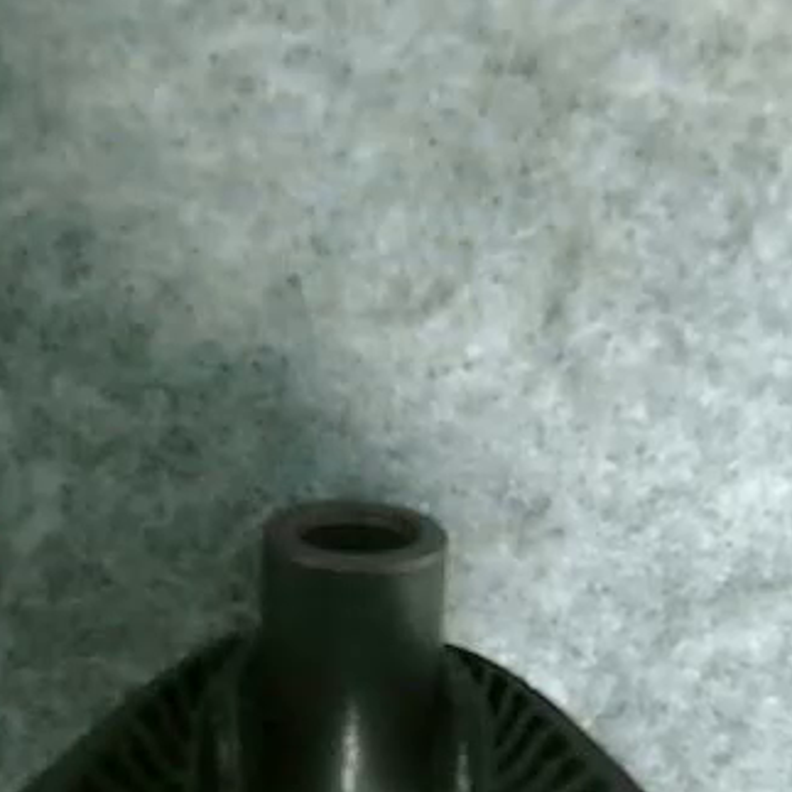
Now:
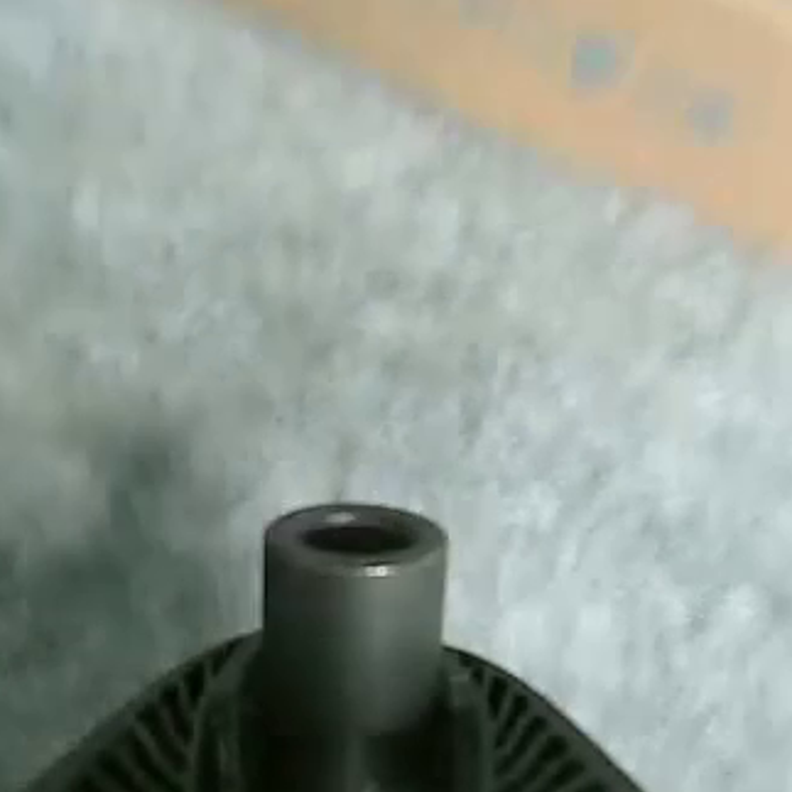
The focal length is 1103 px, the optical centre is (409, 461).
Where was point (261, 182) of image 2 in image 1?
out of view
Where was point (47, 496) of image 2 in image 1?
[195, 269]
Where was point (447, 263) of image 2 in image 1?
[731, 6]
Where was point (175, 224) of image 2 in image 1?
out of view
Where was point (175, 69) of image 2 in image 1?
out of view
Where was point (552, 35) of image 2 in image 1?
out of view
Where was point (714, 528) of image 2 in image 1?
out of view
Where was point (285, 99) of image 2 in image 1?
out of view
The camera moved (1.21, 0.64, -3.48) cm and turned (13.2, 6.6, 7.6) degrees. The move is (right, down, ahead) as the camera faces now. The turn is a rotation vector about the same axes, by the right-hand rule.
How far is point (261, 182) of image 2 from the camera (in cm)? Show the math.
In image 1: out of view, so can't triangulate
Depth ≈ 19.2 cm
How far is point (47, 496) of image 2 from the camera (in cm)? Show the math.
In image 1: (195, 269)
Lens distortion: small
Without the rotation = (195, 269) rotated by (-13.2, -6.6, -7.6) degrees = (55, 562)
Parallax in y = 562 - 496 = 66 px
Pixels from centre = 562 - 461 = 101 px
Depth = (focal length · move down - pixels from centre · move ahead) / parallax = (1103 · 0.64 - 101 · (-3.48)) / 66 = (705.92 - (-351.48)) / 66 = 1057.4 / 66 = 16.0 cm
